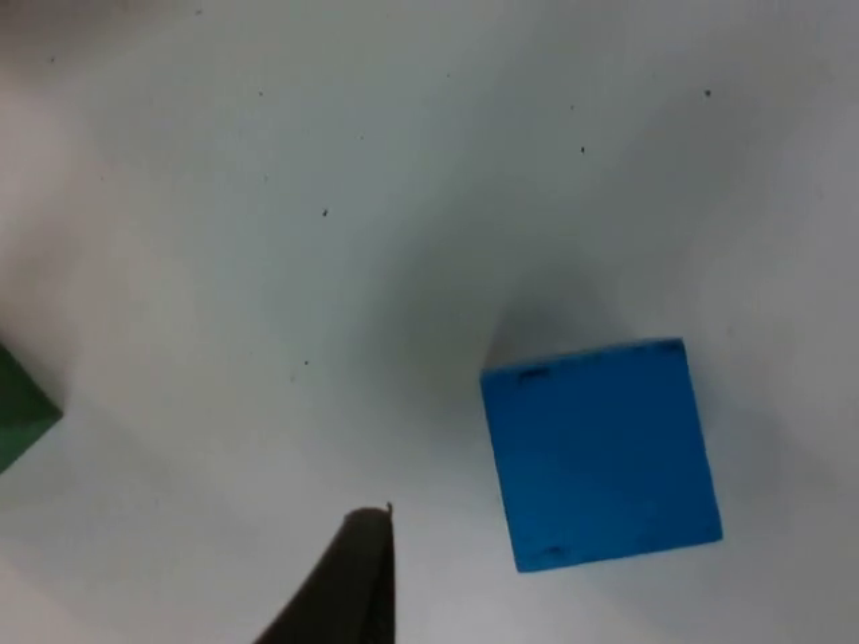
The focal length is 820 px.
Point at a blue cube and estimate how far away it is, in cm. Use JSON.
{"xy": [597, 442], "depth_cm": 19.7}
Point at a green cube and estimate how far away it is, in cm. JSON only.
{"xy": [28, 415], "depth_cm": 24.4}
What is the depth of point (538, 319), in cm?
24.9
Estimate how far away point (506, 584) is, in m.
0.248
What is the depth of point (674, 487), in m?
0.196
